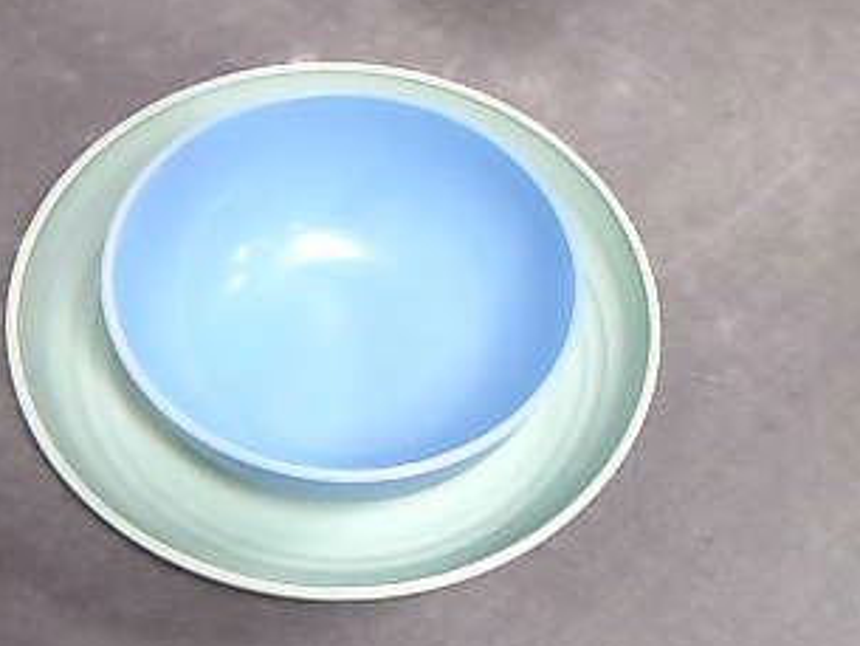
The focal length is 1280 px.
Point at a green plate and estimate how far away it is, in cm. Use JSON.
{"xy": [232, 531], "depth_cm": 36.7}
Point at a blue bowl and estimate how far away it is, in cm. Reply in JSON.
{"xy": [336, 272], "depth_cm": 42.6}
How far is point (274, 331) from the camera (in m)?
0.410
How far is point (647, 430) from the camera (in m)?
0.423
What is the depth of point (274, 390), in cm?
39.9
